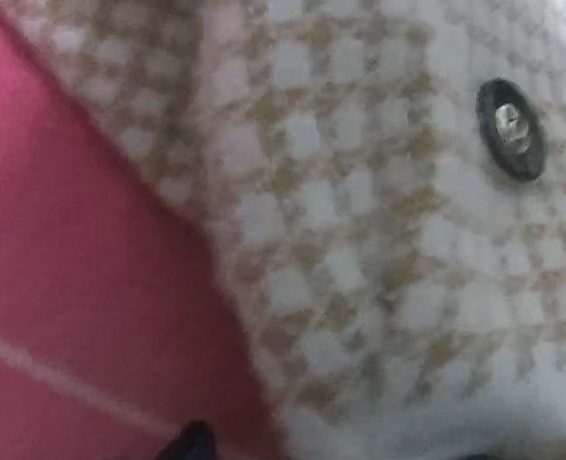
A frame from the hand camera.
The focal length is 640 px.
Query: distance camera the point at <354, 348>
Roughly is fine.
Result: The distance from the camera to the point at <354, 348> is 123 millimetres.
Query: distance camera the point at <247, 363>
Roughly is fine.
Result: The distance from the camera to the point at <247, 363> is 168 millimetres.
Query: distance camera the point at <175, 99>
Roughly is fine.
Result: The distance from the camera to the point at <175, 99> is 166 millimetres.
